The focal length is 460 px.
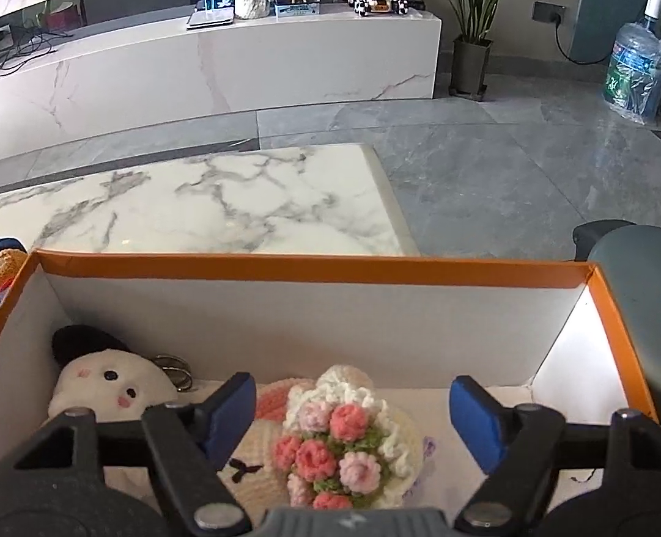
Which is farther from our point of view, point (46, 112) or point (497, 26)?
point (497, 26)

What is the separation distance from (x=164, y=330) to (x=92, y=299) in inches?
1.72

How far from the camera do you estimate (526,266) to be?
0.652 feet

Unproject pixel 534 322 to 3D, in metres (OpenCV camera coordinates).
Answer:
(0.108, 0.029, 0.226)

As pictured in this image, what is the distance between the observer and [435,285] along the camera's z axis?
20.8cm

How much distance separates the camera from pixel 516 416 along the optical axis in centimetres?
9.3

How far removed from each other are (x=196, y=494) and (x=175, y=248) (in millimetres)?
336

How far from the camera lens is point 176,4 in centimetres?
137.1

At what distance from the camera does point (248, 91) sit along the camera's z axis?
1.390 metres

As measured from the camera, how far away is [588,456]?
0.079m

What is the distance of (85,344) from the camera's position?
218 millimetres

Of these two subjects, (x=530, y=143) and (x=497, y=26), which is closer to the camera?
(x=530, y=143)

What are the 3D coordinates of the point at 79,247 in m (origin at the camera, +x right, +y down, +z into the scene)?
(-0.232, -0.020, 0.377)

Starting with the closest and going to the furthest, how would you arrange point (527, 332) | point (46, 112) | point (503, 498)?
point (503, 498) < point (527, 332) < point (46, 112)

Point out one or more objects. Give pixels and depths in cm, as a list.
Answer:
- box (302, 276): 20.7 cm

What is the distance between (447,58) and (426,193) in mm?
785

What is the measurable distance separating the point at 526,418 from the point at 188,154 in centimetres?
132.5

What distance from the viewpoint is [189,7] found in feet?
4.562
